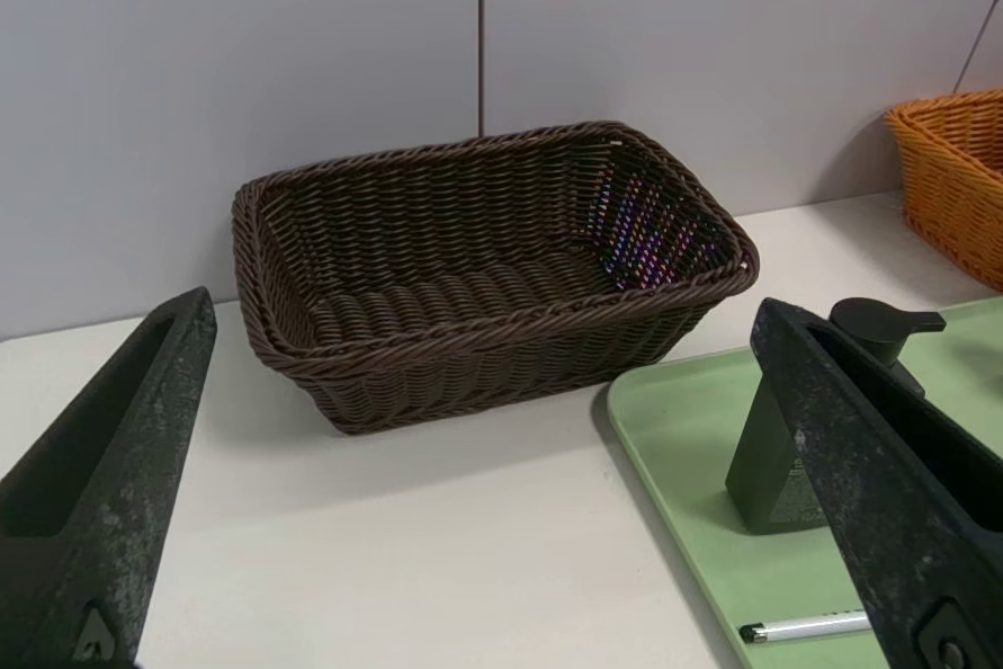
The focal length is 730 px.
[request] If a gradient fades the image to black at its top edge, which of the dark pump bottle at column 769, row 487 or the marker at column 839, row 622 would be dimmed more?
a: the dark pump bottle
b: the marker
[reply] a: the dark pump bottle
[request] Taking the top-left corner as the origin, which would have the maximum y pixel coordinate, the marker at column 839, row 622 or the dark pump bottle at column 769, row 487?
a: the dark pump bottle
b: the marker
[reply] b: the marker
